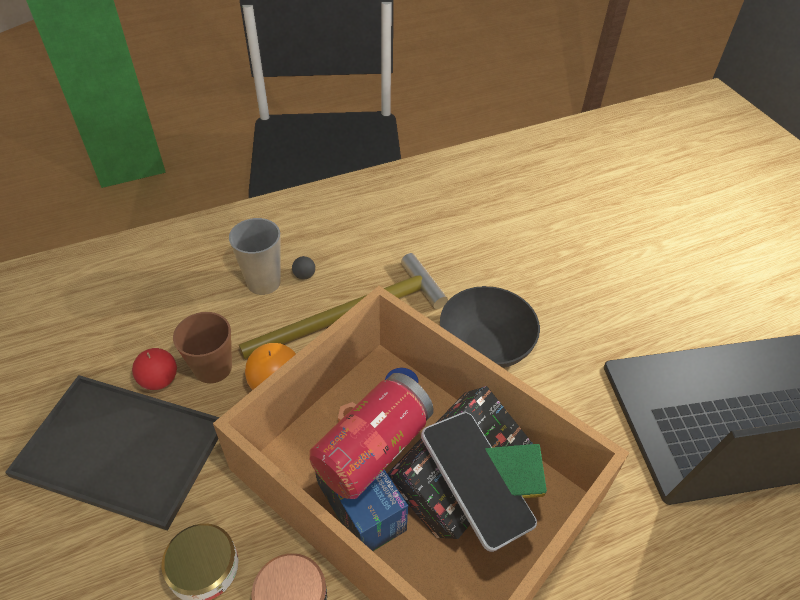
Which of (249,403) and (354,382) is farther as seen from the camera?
(354,382)

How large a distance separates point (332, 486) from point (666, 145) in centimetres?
101.9

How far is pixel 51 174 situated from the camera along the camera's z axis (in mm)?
2661

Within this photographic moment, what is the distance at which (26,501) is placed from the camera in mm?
888

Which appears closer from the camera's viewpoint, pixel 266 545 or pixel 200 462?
pixel 266 545

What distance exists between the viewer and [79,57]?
7.344 ft

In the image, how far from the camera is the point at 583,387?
101.8 cm

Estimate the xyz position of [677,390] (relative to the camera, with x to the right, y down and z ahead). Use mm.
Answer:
(405, 132, 1003)

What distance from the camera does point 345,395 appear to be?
998mm

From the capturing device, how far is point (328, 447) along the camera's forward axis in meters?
0.773

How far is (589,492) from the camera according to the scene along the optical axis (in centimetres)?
78.1

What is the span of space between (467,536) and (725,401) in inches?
17.03

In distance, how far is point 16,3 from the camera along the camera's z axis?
333.8cm

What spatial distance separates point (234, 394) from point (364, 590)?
0.343m

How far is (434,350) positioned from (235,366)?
0.305 meters

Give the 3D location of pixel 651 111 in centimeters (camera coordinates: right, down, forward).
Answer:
(54.4, -40.7, 148.6)

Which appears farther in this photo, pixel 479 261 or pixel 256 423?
pixel 479 261
